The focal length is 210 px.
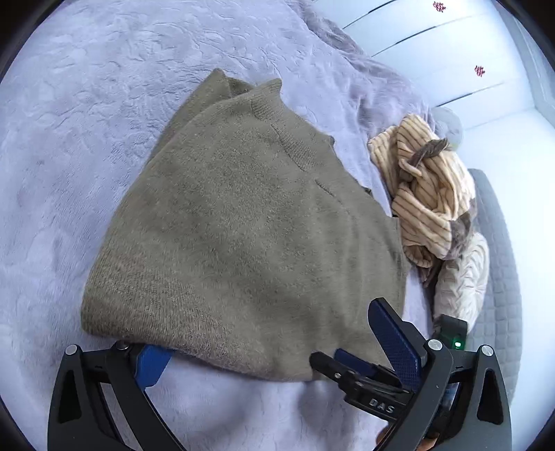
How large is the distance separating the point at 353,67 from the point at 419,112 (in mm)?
272

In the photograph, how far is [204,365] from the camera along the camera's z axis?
116 millimetres

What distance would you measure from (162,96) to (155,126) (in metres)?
0.03

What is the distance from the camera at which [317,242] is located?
17.0cm

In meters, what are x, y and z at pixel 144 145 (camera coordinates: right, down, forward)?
(-0.095, -0.063, 0.120)

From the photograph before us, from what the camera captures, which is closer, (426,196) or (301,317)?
(301,317)

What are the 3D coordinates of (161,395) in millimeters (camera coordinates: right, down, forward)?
(-74, 102, 90)

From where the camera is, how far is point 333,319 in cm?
17.1

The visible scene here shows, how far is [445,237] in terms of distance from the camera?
1.153 feet

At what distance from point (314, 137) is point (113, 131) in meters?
0.18

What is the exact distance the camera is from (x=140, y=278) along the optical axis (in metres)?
0.08

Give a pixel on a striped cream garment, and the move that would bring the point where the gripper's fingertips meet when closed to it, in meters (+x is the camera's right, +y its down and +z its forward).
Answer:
(433, 194), offset (0.325, -0.119, 0.229)

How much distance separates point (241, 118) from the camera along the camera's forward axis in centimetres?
14.0

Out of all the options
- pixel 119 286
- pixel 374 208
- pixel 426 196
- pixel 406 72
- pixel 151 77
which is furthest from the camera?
pixel 406 72

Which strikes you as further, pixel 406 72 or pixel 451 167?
pixel 406 72

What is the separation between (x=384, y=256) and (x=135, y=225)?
28.5cm

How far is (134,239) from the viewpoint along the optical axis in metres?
0.08

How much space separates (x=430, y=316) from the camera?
474 mm
